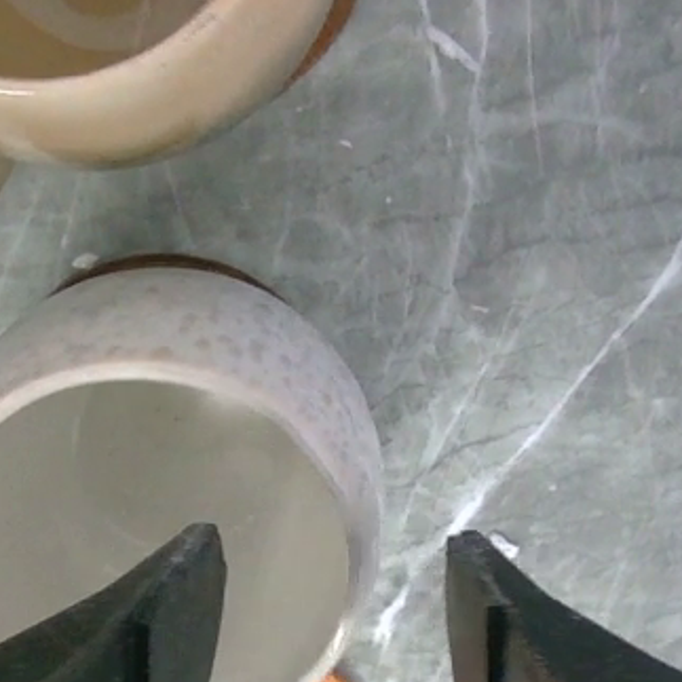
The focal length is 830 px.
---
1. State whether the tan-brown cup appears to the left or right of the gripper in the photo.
left
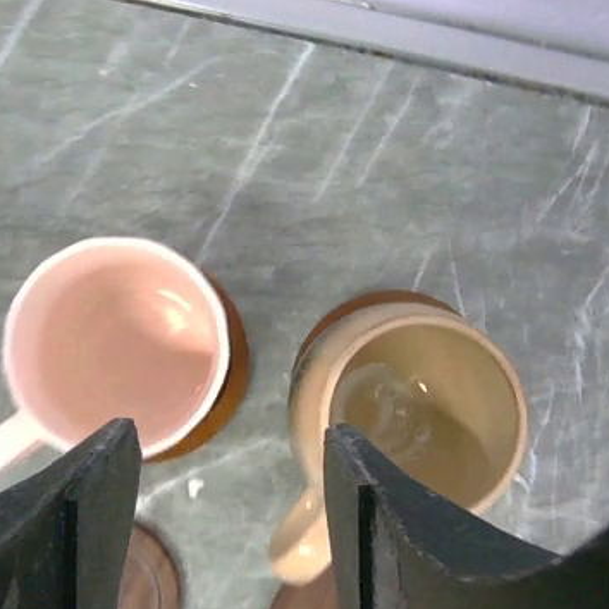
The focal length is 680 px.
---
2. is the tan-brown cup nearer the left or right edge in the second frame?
right
